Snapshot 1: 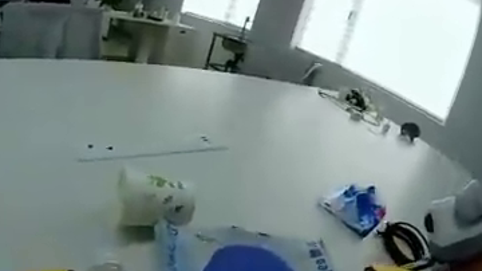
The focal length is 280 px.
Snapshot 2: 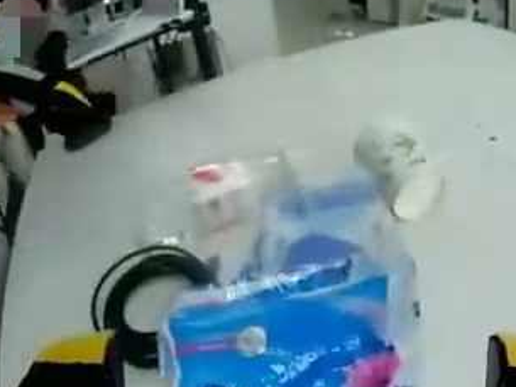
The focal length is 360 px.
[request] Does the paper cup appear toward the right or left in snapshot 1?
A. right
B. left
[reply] B
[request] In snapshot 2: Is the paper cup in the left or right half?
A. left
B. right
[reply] B
